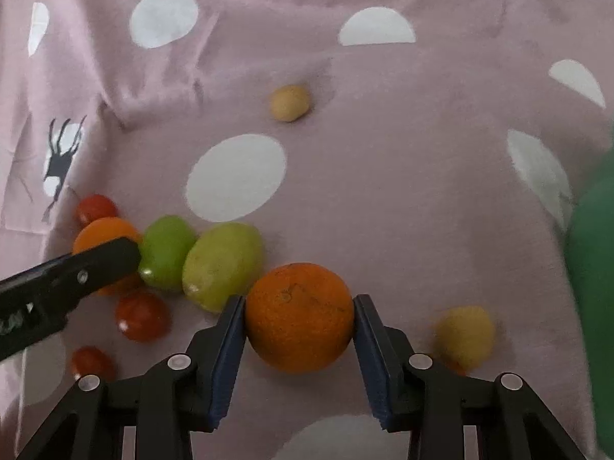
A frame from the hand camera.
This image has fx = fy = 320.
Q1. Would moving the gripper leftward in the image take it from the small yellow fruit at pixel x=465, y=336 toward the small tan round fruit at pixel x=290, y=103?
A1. yes

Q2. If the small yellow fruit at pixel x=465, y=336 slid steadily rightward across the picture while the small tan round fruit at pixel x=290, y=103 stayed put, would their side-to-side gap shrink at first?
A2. no

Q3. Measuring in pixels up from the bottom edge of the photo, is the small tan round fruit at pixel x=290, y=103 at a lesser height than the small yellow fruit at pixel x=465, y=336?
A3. no

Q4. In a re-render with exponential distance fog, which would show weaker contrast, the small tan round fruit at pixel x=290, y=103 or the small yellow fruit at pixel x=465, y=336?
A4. the small tan round fruit

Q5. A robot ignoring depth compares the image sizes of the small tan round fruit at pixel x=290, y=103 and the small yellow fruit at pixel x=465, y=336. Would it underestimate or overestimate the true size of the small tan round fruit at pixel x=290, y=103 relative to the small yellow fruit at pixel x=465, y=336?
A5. underestimate

